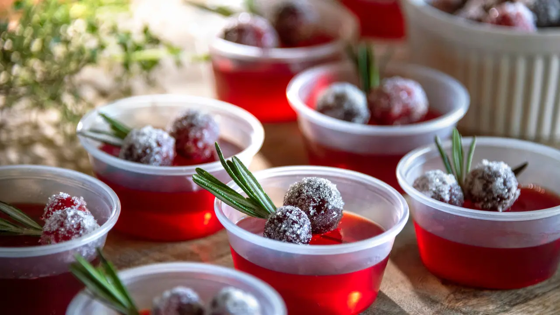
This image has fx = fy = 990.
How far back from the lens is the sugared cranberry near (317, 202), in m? About 0.339 m
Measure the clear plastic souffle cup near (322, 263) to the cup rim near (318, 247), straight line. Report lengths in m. About 0.007 m
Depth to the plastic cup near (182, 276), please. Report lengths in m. About 0.307 m
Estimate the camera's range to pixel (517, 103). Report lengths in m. About 0.456 m
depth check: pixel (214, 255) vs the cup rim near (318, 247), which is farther Pixel (214, 255)
